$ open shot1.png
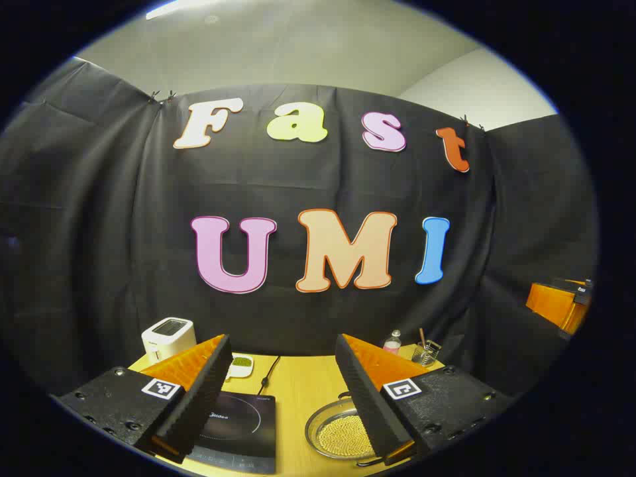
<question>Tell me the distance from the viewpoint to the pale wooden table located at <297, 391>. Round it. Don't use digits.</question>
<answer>forty-eight centimetres</answer>
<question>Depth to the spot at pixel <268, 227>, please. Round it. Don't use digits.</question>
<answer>sixty-seven centimetres</answer>
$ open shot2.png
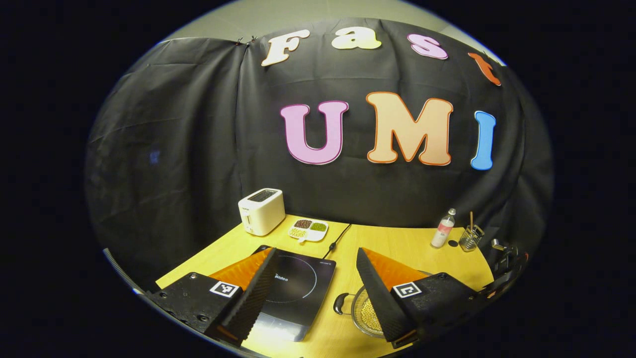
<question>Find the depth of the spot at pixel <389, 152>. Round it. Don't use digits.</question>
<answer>fifty-two centimetres</answer>
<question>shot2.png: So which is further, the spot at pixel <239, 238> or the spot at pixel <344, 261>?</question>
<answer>the spot at pixel <239, 238></answer>
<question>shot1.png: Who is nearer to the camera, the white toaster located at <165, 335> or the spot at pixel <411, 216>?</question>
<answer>the white toaster located at <165, 335></answer>
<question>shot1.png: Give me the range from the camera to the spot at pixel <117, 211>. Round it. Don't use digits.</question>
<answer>fifty-two centimetres</answer>
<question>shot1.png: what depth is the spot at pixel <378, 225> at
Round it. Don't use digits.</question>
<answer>seventy-two centimetres</answer>
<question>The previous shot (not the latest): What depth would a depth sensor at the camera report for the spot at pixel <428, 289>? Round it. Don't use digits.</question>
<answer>seventy-seven centimetres</answer>
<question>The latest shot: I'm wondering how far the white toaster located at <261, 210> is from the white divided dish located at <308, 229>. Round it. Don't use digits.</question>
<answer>twenty-two centimetres</answer>
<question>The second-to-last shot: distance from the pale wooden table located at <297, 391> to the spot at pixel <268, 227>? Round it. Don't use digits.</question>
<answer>sixty-one centimetres</answer>
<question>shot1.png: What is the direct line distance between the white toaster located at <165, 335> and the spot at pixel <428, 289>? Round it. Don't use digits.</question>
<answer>ninety-seven centimetres</answer>
